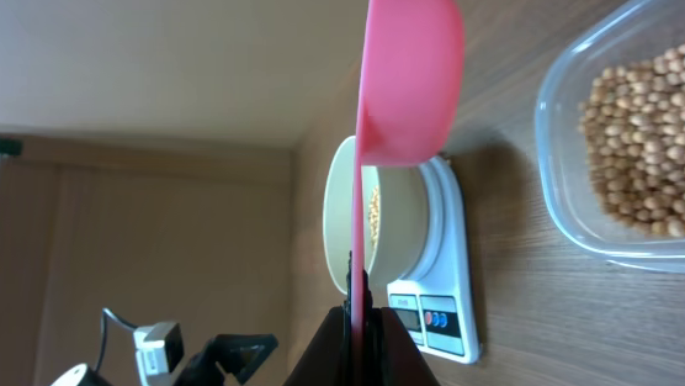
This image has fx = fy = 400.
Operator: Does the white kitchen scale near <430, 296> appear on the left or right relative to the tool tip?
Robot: right
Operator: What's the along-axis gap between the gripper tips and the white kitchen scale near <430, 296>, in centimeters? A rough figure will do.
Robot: about 26 centimeters
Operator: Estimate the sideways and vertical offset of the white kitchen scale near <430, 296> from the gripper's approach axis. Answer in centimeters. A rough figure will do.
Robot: 7 centimeters to the right / 21 centimeters down
